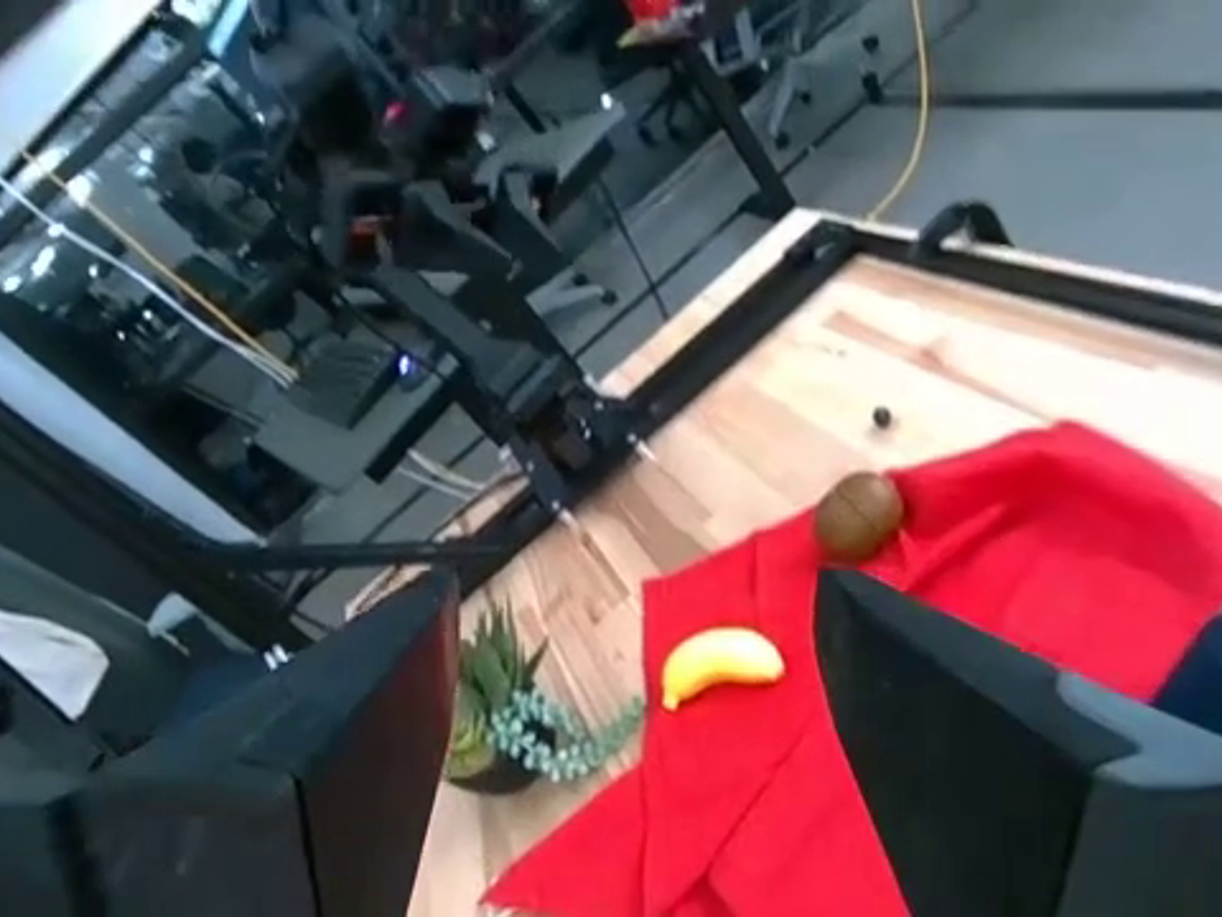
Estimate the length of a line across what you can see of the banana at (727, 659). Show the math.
Physical size ≈ 8.2 cm
Edge pixels: (663, 677), (771, 647)
Size in pixels = √((771 - 663)² + (677 - 647)²) = 112 px
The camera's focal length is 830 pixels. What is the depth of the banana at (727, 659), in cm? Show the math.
Depth = focal length · physical size / size in pixels = 830 · 8.2 / 112 = 60.8 cm
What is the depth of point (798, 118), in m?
3.447
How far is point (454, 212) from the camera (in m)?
0.558
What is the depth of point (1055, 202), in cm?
206.4
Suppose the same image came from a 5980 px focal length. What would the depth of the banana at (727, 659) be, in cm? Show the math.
Depth = focal length · physical size / size in pixels = 5980 · 8.2 / 112 = 437.8 cm
